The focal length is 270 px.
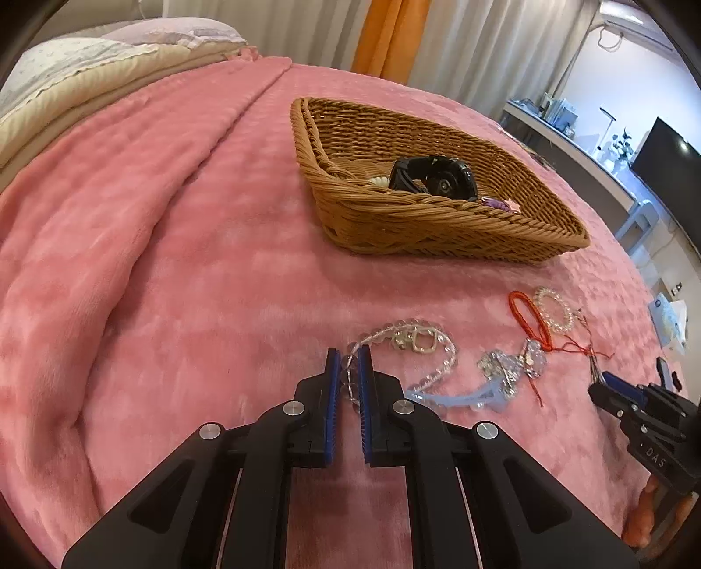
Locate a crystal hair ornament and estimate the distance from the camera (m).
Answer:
(512, 365), 0.143 m

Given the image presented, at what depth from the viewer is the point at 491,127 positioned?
0.870 meters

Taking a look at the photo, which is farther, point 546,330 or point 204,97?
point 204,97

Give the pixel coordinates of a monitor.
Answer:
[670,166]

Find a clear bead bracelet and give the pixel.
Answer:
(447, 348)

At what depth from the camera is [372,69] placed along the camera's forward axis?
1.380 meters

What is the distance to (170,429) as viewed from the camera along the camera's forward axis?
0.081m

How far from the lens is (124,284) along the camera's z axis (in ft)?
0.340

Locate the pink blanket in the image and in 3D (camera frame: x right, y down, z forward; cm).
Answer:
[197, 262], at (-8.7, -1.6, 13.5)

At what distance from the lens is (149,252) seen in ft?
0.422

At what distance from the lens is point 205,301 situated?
12.2 centimetres

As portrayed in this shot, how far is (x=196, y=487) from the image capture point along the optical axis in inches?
1.58

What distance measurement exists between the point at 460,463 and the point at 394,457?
0.063ft

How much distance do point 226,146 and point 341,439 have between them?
274 millimetres

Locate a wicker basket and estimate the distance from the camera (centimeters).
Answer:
[438,218], 12.0 centimeters

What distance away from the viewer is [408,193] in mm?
118

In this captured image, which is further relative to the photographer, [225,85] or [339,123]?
[225,85]

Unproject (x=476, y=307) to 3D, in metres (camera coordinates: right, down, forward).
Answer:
(0.084, 0.012, 0.168)

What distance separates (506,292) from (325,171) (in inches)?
6.36

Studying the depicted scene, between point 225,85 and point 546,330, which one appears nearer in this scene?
point 546,330

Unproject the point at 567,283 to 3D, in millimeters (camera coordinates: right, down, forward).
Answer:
(240, -7, 227)

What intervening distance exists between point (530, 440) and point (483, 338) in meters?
0.072

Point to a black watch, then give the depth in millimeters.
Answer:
[433, 174], 187 millimeters
